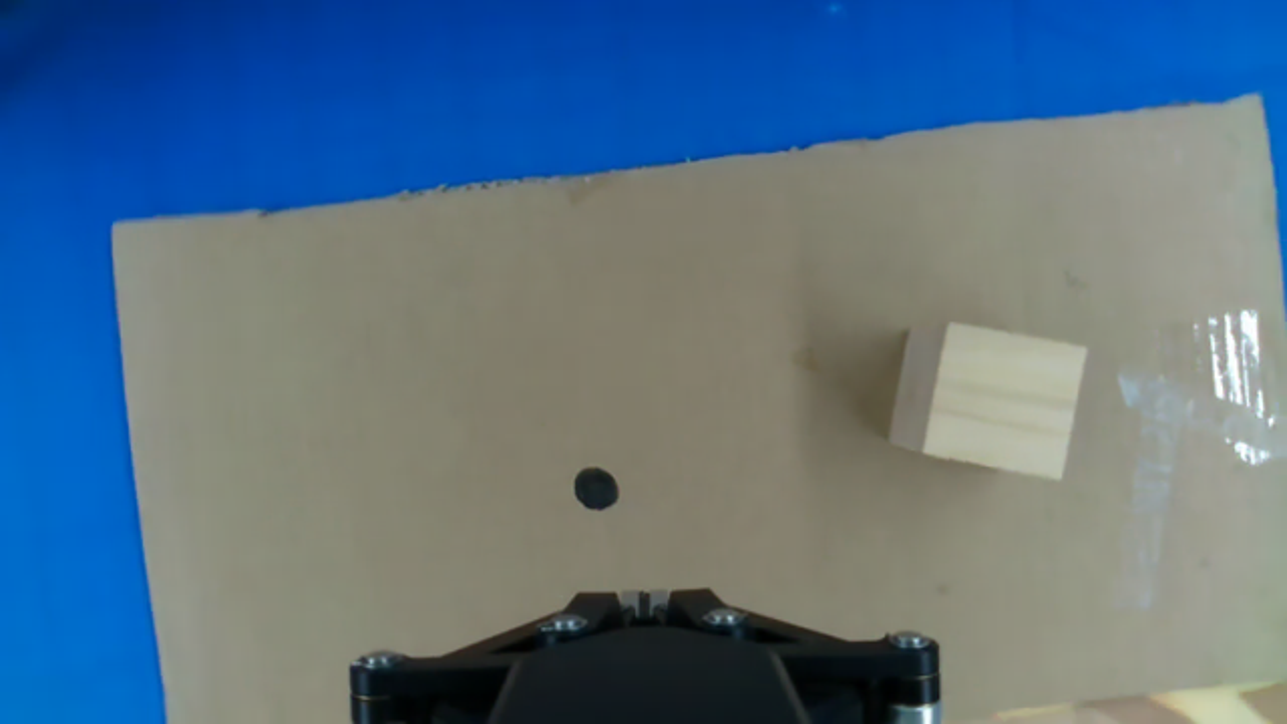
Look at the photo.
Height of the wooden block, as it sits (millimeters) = 63
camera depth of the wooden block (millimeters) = 392
